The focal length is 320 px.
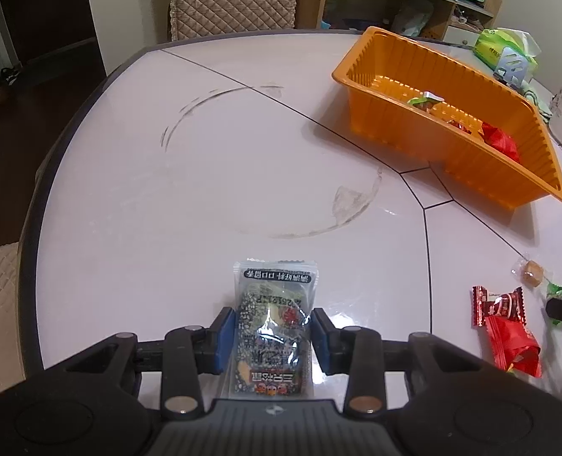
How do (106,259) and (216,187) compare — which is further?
(216,187)

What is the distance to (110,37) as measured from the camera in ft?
3.134

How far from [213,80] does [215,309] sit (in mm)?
284

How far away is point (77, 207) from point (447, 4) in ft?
4.513

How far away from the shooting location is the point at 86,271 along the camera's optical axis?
0.677 feet

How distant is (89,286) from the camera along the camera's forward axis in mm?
200

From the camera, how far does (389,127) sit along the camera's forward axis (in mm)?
287

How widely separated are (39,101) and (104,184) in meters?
2.101

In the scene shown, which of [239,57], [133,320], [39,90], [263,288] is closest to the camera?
[263,288]

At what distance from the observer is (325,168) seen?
0.932 ft

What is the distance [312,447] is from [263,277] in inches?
4.39

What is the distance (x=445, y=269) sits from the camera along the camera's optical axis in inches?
9.32

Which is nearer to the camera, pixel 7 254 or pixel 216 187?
pixel 216 187

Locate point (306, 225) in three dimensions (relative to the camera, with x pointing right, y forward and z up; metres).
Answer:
(0.020, 0.247, 0.002)

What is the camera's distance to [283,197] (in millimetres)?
261

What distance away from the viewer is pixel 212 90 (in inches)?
13.44

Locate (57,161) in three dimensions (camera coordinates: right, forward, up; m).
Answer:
(-0.234, 0.264, 0.072)

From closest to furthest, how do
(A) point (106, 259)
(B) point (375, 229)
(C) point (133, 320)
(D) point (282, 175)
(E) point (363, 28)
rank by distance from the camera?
1. (C) point (133, 320)
2. (A) point (106, 259)
3. (B) point (375, 229)
4. (D) point (282, 175)
5. (E) point (363, 28)

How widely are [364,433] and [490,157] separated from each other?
0.289 metres

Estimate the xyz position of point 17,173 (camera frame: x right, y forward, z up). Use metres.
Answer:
(-1.351, 1.173, 0.296)

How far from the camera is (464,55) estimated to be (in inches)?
21.66

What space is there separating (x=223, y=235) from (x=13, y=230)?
1.364 m
